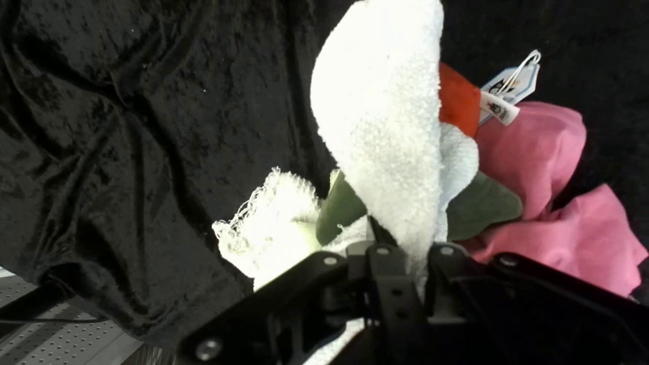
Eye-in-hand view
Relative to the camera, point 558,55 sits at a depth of 0.251 m.
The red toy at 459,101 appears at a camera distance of 0.202 m.
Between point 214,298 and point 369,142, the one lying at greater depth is point 214,298.
